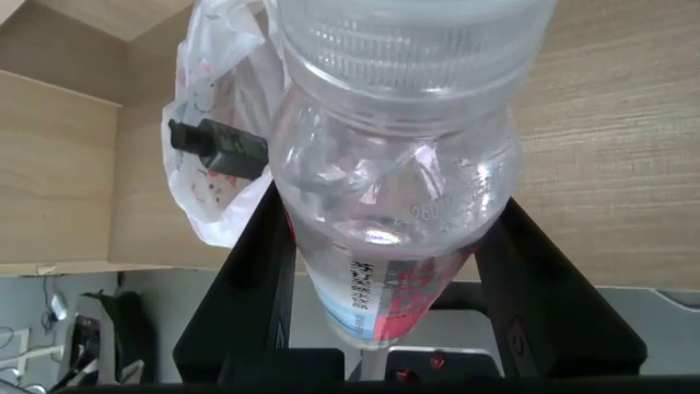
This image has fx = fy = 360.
camera depth of the spot at pixel (21, 359): 2117 mm
less depth (the spot at pixel (525, 120) vs the spot at pixel (31, 216)): the spot at pixel (525, 120)
the spot at pixel (115, 145) range from camera: 732 mm
closer to viewer the spot at pixel (221, 159) vs the spot at pixel (93, 250): the spot at pixel (221, 159)
point-to-point distance the spot at pixel (525, 120)–the spot at pixel (31, 216): 779 mm
range to the spot at pixel (569, 206): 303 mm
the spot at pixel (93, 250) to the spot at pixel (115, 145) straight line: 215 mm
